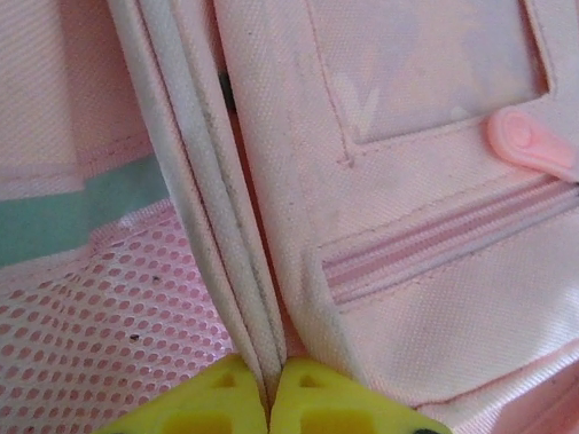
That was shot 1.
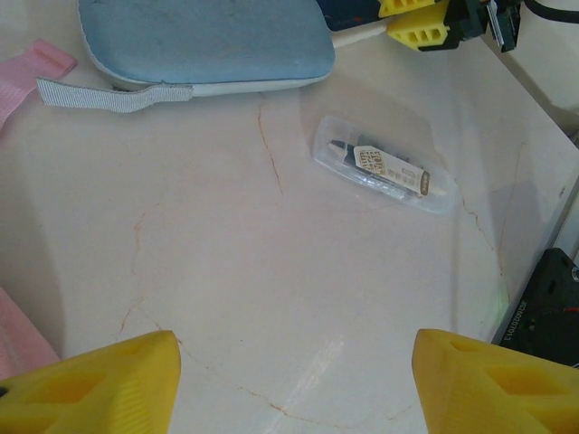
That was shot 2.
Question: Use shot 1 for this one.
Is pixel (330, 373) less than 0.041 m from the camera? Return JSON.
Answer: {"answer": false}

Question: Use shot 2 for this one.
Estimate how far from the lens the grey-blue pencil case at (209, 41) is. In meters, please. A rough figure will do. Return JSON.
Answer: {"answer_m": 0.23}

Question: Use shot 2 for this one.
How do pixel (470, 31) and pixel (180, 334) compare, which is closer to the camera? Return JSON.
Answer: {"answer": "pixel (180, 334)"}

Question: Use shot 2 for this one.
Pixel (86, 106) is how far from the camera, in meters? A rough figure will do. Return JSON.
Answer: {"answer_m": 0.22}

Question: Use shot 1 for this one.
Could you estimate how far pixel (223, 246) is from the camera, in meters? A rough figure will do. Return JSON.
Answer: {"answer_m": 0.08}

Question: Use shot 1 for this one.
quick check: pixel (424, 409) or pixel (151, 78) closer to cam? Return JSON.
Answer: {"answer": "pixel (151, 78)"}

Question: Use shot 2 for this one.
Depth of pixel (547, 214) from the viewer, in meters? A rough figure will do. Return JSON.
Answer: {"answer_m": 0.37}

